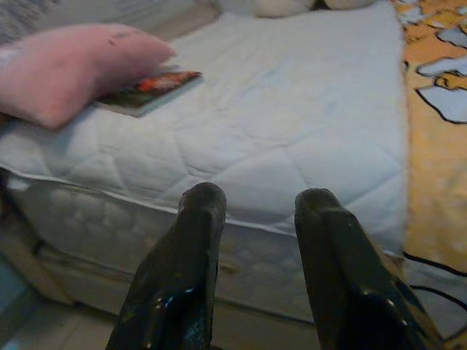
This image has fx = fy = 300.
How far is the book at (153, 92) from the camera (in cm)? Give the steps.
True size ≈ 21.9 cm
Edge pixels: (112, 110), (199, 72)
Size in pixels = √((199 - 112)² + (110 - 72)²) = 95 px
Depth = focal length × true size / size in pixels = 300 × 21.9 / 95 = 69.2 cm
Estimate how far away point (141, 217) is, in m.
0.542
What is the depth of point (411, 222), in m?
0.352
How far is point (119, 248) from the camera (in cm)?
63.4
